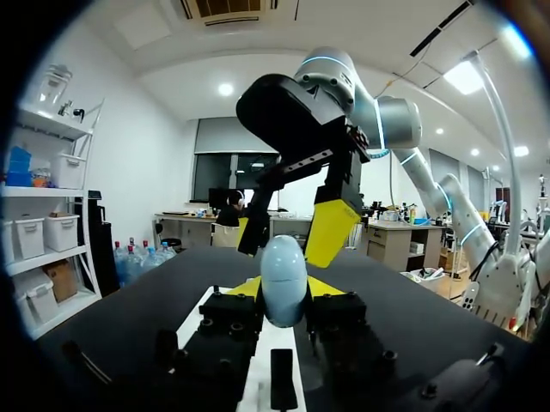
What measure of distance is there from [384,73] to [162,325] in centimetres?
245.2

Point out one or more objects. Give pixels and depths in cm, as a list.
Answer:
- pale-blue case (284, 278): 8.9 cm

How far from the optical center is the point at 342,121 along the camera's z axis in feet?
0.394

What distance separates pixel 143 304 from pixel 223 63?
2196 mm

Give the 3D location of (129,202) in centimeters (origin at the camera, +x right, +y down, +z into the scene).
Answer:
(-187.6, -9.2, 161.0)

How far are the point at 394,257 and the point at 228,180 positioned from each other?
2.740 metres

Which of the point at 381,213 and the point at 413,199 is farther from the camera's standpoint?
the point at 413,199

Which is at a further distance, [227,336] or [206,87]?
[206,87]

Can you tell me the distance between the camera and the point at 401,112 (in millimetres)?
207

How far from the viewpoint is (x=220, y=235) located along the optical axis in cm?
167.4

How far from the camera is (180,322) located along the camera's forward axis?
0.651 ft

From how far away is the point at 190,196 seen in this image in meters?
2.891

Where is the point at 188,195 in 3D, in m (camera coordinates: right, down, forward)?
(-1.670, -0.254, 2.878)

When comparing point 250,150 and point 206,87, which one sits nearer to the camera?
point 206,87

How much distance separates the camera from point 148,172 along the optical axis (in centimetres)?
196.1

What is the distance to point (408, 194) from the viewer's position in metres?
2.787

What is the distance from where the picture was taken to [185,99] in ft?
6.750

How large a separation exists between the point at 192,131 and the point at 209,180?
1030mm
